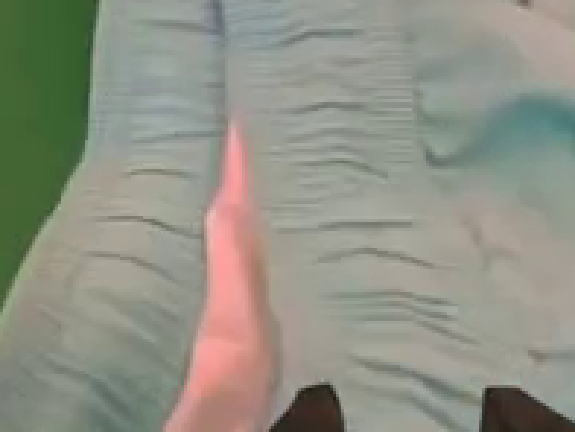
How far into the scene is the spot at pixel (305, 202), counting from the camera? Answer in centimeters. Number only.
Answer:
24.4
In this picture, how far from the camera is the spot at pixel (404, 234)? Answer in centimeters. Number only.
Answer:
23.9
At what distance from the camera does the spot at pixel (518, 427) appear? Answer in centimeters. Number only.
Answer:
9.1
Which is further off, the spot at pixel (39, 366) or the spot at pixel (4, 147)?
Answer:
spot at pixel (4, 147)
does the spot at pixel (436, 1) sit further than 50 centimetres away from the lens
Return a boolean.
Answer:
False
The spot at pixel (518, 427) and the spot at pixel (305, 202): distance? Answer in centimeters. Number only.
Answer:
15.6
